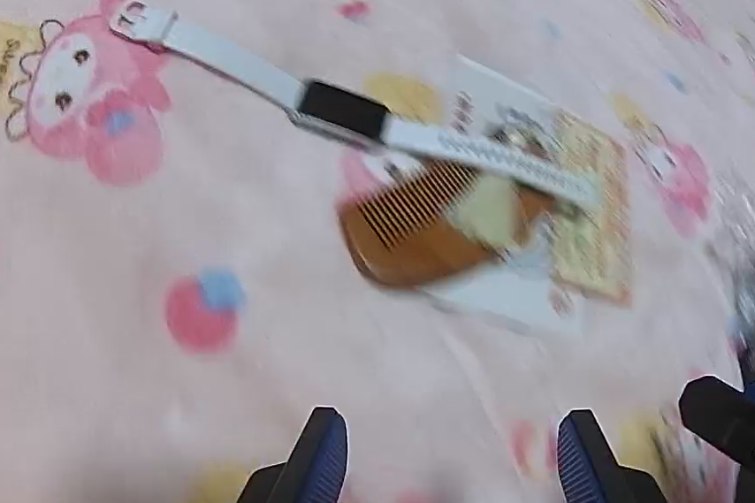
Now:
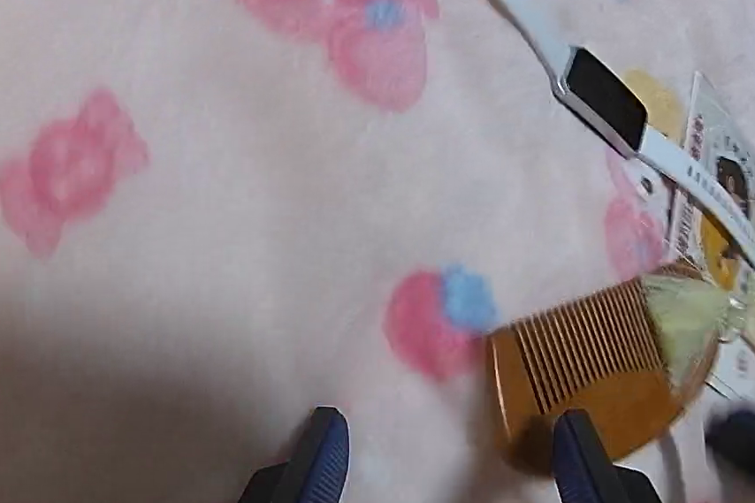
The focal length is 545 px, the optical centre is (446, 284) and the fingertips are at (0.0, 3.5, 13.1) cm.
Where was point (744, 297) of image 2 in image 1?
[550, 246]
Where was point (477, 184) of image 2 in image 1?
[217, 209]
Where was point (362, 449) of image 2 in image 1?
[165, 408]
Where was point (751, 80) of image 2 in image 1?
[532, 40]
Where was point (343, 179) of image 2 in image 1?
[111, 235]
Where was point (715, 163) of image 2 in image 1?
[488, 128]
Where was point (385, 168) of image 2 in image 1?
[138, 221]
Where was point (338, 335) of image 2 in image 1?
[130, 334]
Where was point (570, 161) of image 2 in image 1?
[304, 170]
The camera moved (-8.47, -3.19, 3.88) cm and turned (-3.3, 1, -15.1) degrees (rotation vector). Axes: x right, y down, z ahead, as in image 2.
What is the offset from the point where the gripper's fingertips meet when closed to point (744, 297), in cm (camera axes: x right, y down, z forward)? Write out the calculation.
Match in image 1: (550, 246)
Lens distortion: too large to triangulate
Depth: about 22.1 cm
Right of the camera: about 13.5 cm
Down from the camera: about 0.6 cm
From the fingertips = (right, down, depth) - fingertips = (13.5, 0.6, 22.1) - (0.0, 3.5, 13.1) = (13.5, -2.9, 9.0) cm
Would closing now pinch that exact spot? no
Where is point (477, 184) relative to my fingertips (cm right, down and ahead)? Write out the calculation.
Match in image 1: (217, 209)
Lens distortion: too large to triangulate
Depth: about 14.0 cm
Right of the camera = (x - centre x) * depth / focal length = (477 - 446) * 14.0 / 545 = 0.8 cm
Down from the camera = (y - centre y) * depth / focal length = (184 - 284) * 14.0 / 545 = -2.6 cm
From the fingertips = (right, down, depth) - fingertips = (0.8, -2.6, 14.0) - (0.0, 3.5, 13.1) = (0.8, -6.1, 0.9) cm
Would closing now pinch that exact spot? no
